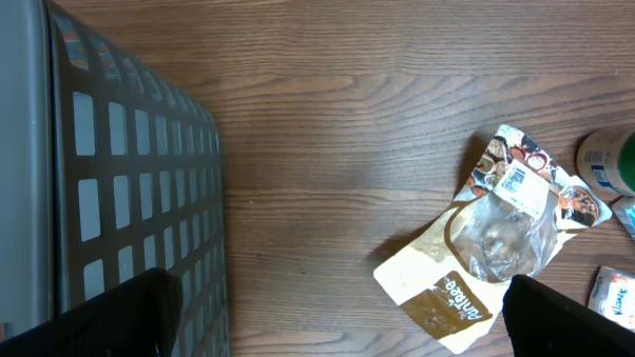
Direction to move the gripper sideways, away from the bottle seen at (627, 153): left.
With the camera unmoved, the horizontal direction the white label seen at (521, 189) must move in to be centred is left.
